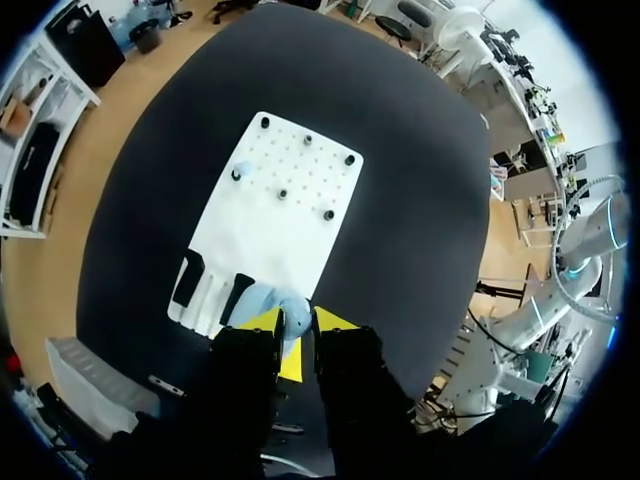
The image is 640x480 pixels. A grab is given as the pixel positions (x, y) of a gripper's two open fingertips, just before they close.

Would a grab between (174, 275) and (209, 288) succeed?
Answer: Yes

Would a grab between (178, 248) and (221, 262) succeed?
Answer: Yes

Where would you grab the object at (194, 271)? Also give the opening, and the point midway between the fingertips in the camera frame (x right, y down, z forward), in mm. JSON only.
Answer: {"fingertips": [[177, 270], [210, 285]], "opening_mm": 46, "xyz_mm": [-131, 51, 218]}

